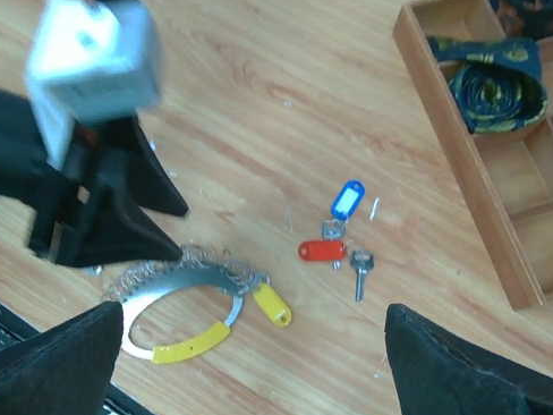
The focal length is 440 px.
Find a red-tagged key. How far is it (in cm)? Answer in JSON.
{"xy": [313, 251], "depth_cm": 45.3}
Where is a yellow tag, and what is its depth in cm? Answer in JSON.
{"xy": [268, 298], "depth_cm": 44.0}
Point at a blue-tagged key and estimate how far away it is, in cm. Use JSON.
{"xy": [350, 196], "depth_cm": 46.8}
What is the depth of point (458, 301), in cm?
44.3
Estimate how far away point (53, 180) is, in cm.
21.8
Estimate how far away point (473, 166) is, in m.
0.43
